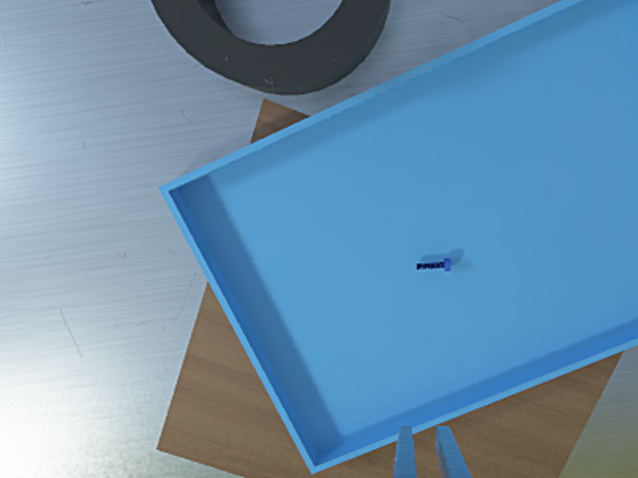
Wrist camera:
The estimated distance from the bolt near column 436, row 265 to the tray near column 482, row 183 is 5 cm.
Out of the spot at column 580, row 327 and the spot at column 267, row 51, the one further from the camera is the spot at column 580, row 327.
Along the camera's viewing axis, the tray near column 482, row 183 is 31 cm out.
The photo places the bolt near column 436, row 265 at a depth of 32 cm.
